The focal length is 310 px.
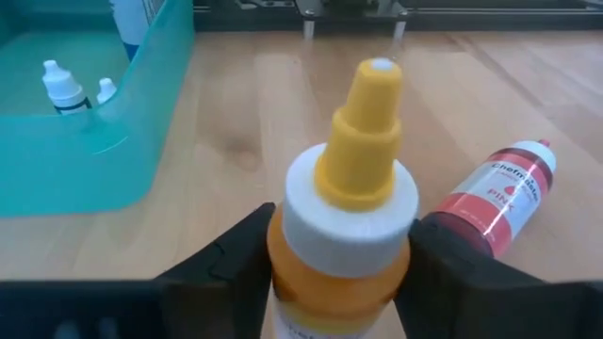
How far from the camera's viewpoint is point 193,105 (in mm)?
232

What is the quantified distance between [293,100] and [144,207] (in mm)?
135

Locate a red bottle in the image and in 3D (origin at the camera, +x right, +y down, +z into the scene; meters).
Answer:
[497, 188], at (0.092, 0.010, 0.144)

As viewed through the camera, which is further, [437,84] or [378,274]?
[437,84]

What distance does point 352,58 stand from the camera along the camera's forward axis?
0.30 meters

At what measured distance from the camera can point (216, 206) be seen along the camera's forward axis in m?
0.17

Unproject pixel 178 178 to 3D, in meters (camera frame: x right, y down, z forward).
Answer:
(-0.072, 0.006, 0.181)

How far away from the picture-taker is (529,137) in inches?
8.98

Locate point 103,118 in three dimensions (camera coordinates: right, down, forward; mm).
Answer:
(-82, -21, 126)

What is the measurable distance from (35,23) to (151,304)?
15.53 inches

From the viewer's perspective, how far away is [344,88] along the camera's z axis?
0.26 m

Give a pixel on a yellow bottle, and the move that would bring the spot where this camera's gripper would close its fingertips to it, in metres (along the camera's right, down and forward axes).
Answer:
[341, 240], offset (-0.003, -0.006, -0.055)

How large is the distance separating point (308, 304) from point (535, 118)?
0.27 meters

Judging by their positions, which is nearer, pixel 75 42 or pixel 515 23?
pixel 75 42

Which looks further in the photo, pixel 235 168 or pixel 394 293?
pixel 235 168

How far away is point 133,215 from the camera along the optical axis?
161 millimetres

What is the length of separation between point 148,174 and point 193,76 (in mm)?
123

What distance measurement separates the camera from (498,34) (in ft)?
1.21

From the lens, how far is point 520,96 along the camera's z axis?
0.883 feet
